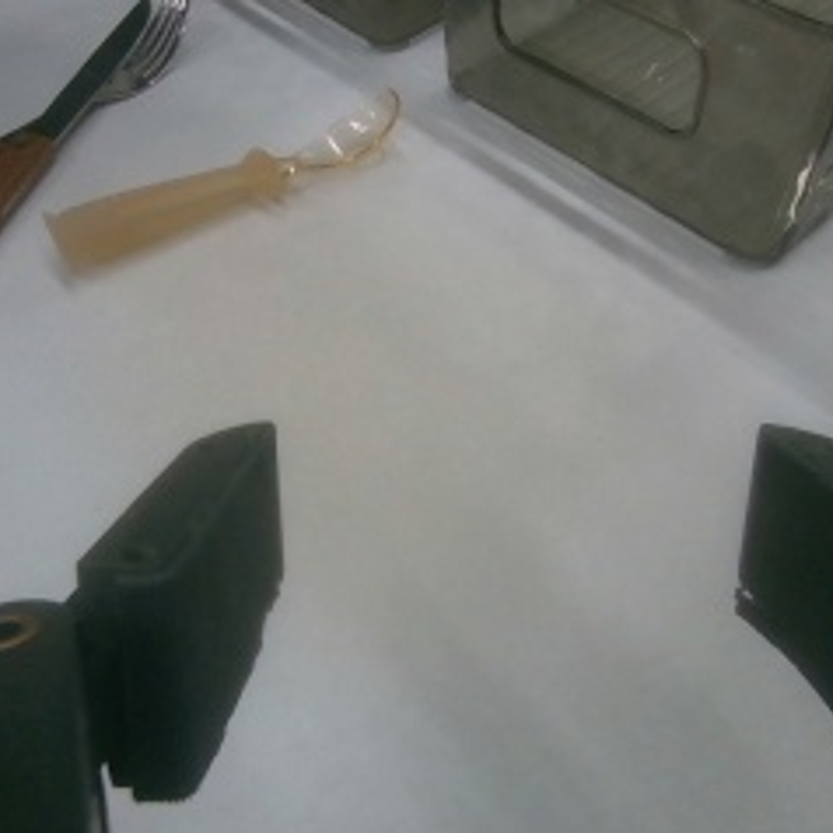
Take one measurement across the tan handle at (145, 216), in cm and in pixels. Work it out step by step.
Physical size ≈ 7.9 cm
Edge pixels: (58, 245), (284, 170)
Size in the image = √((284 - 58)² + (245 - 170)²) = 238 px
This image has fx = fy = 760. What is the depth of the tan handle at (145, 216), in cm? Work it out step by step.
Depth = focal length · physical size / size in the image = 760 · 7.9 / 238 = 25.2 cm
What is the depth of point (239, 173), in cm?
26.6
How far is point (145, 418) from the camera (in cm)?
21.9
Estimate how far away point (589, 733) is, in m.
0.164
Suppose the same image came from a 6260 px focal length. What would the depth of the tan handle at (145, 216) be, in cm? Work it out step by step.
Depth = focal length · physical size / size in the image = 6260 · 7.9 / 238 = 207.8 cm
